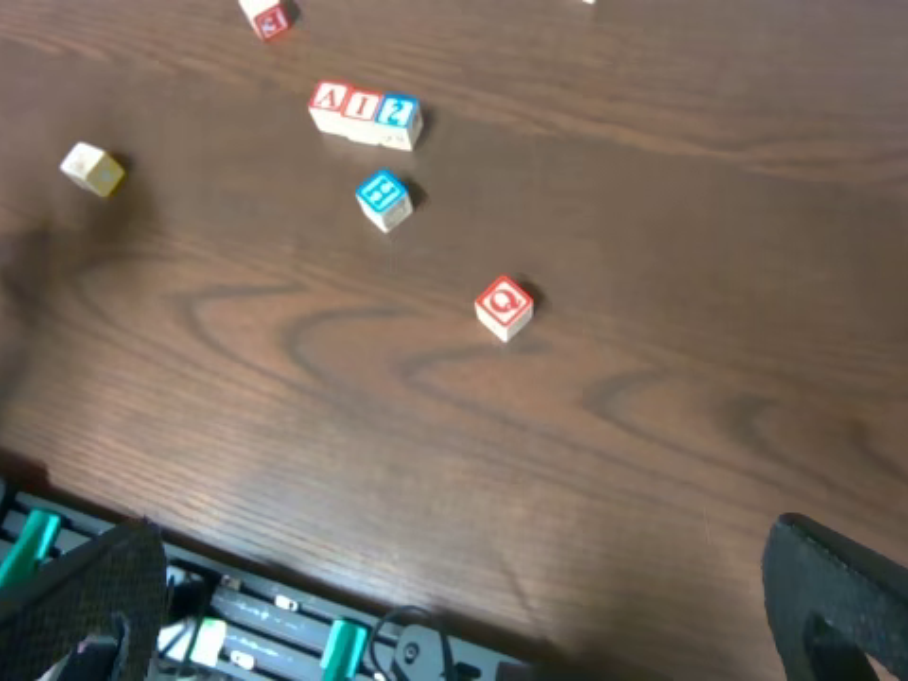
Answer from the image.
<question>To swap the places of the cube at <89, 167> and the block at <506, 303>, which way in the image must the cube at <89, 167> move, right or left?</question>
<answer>right</answer>
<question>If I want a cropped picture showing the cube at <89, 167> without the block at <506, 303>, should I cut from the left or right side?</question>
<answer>right</answer>
